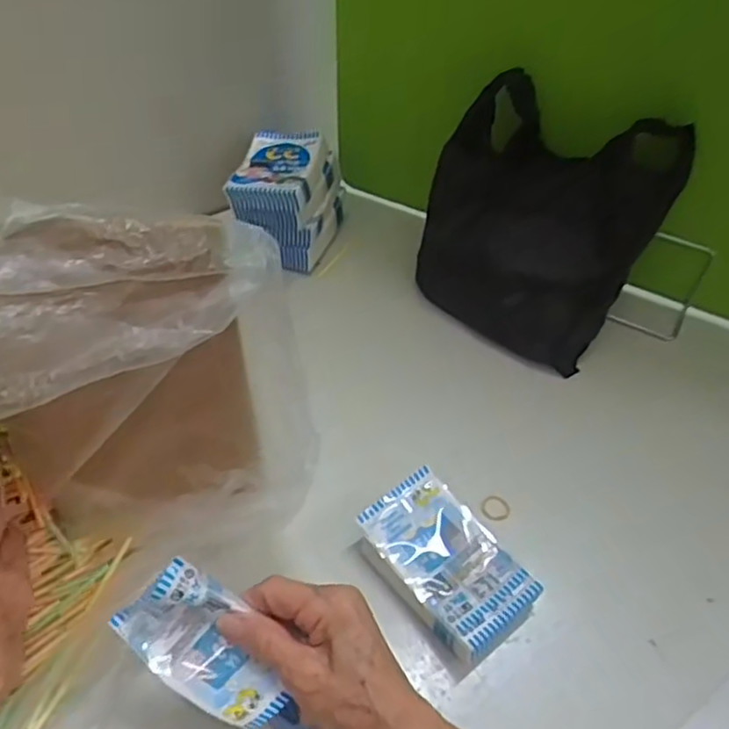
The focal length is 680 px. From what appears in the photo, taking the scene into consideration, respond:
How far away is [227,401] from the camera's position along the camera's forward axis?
14.38 inches

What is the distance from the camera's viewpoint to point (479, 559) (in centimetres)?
46.0

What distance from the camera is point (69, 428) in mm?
393

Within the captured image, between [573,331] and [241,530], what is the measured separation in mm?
327

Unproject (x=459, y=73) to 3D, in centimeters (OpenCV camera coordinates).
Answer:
(7.7, -23.6, 55.3)

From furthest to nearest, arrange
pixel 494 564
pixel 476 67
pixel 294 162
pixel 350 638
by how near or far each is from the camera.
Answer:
1. pixel 294 162
2. pixel 476 67
3. pixel 494 564
4. pixel 350 638

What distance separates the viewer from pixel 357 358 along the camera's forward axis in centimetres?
69.6

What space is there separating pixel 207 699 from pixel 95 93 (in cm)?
59.0

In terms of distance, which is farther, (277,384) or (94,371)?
(277,384)

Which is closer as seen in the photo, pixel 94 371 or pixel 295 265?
pixel 94 371

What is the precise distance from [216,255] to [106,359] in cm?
6.5

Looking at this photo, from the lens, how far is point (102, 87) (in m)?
0.688

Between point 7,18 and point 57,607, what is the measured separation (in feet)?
1.847

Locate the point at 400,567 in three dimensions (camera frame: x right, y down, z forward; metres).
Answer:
(0.024, 0.135, 0.454)

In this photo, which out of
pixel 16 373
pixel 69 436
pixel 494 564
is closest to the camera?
pixel 16 373

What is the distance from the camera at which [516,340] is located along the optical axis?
63.7cm

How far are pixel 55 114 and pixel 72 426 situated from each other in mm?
443

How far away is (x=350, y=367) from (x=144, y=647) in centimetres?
37.6

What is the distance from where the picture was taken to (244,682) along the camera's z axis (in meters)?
0.363

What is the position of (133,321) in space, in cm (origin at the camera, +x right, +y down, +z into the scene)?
(-10.3, -1.9, 30.4)

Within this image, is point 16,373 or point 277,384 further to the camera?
point 277,384

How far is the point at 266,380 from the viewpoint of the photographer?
0.692 m

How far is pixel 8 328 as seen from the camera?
0.278 metres
